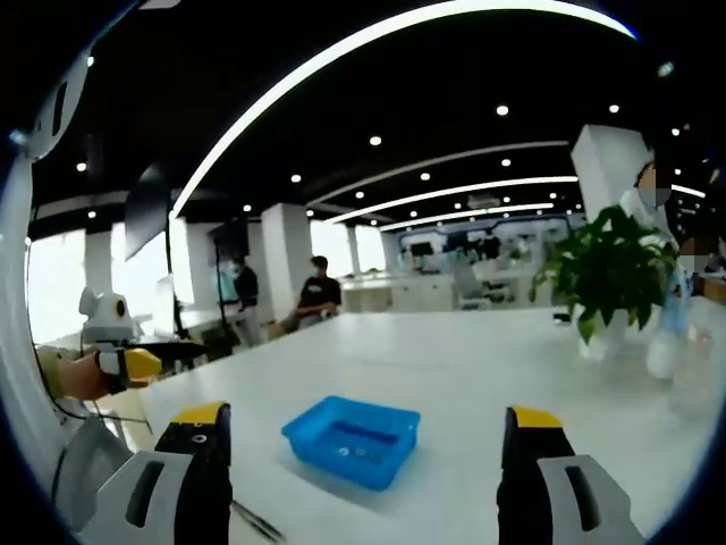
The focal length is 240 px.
* **camera depth of the point at (504, 411):** 1.0 ft
* **the container seen at (353, 438) camera depth:** 1.1 ft
* **the point at (459, 281) depth estimate:** 6.6 ft
* **nearer item, the point at (484, 153) vs the point at (448, 250):** The point at (484, 153)
* **the point at (372, 395) distance to camera:** 1.5 ft
* **true distance the container seen at (353, 438) to the point at (459, 281):** 6.3 ft
